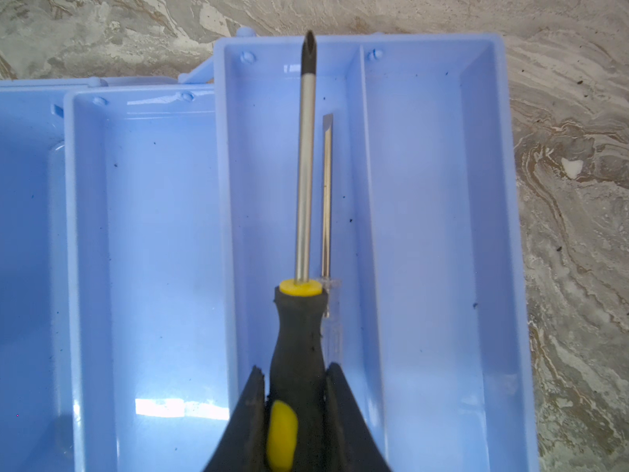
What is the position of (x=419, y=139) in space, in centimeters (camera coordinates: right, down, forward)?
(5.1, -4.5, 13.7)

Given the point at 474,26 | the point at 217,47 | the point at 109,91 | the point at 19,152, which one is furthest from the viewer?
the point at 474,26

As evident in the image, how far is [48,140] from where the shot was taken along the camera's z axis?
193 millimetres

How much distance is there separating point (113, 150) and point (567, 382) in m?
0.410

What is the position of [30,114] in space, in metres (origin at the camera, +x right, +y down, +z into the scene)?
(-0.198, -0.080, 0.162)

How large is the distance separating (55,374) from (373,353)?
0.854 feet

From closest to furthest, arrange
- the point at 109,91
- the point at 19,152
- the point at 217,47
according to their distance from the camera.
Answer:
the point at 217,47 < the point at 109,91 < the point at 19,152

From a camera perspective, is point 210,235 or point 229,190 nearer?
point 229,190

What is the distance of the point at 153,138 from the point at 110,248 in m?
0.066

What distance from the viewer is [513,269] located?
0.394ft

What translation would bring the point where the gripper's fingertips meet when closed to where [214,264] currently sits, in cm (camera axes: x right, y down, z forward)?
(-4.8, -3.4, 5.5)

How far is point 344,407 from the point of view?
74 mm

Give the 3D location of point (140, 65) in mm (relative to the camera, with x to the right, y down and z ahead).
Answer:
(-156, -144, 219)

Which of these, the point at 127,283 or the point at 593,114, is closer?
the point at 127,283

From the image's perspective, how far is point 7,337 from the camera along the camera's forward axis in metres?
0.165

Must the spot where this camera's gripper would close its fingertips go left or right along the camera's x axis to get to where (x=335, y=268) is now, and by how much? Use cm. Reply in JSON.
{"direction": "right", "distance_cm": 2.0}

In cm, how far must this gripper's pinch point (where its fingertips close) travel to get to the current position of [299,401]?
2.1

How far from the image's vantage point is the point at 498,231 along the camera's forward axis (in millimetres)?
125

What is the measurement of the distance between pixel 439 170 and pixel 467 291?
0.058 m

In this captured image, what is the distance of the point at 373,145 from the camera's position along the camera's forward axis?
0.133 meters

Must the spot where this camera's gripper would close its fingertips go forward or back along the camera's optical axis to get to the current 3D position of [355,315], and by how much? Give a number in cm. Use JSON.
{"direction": "forward", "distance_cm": 3.4}

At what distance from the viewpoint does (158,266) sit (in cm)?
14.5

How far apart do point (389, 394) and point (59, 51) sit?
1.164 feet

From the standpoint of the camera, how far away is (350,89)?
12.5 centimetres

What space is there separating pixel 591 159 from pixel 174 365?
1.286 ft

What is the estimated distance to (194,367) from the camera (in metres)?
0.147

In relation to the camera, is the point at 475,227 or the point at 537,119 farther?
the point at 537,119
